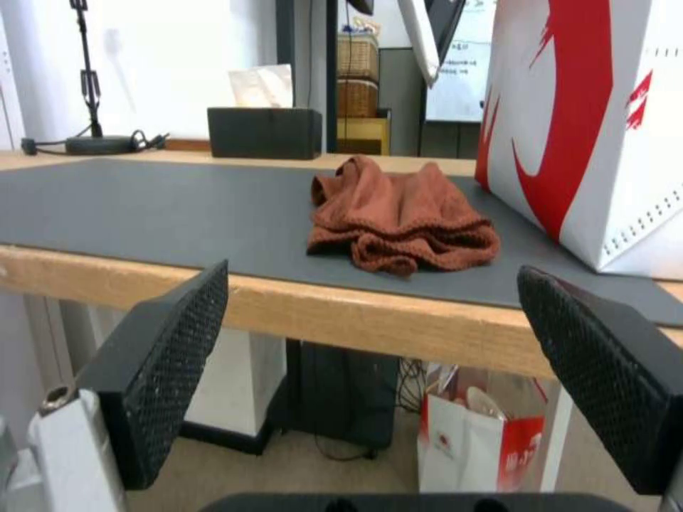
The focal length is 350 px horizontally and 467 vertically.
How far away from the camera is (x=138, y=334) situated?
0.080 meters

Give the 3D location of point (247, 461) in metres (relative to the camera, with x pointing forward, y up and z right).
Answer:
(1.113, -0.498, -0.307)

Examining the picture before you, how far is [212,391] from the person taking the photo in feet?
3.725

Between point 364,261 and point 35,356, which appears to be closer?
point 364,261

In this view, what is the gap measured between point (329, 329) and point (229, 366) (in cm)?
100.1

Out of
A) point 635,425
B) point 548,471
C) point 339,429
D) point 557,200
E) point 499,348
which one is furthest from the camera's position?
point 339,429

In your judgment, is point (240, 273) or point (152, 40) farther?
point (152, 40)

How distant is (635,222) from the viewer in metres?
0.199

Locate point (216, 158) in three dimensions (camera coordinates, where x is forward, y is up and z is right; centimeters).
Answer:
(75.7, 16.2, -27.7)

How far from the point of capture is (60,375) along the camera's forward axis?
3.410ft

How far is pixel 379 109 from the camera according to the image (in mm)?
2622

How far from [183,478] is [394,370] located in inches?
30.67

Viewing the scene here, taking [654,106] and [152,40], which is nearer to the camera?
[654,106]

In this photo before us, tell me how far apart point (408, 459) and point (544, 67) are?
1.018 metres

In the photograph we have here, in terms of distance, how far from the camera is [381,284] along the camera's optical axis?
19.5cm

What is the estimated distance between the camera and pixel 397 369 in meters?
1.355

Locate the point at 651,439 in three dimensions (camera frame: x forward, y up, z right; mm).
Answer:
(71, -28, 63)

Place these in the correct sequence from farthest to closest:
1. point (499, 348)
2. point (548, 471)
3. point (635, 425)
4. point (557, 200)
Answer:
point (548, 471)
point (557, 200)
point (499, 348)
point (635, 425)

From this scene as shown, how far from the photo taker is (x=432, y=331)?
17.4cm

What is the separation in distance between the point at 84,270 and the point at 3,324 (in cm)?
105.6

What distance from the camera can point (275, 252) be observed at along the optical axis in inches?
9.32

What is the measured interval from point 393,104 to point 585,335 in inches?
108.30

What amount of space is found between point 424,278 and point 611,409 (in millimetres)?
122
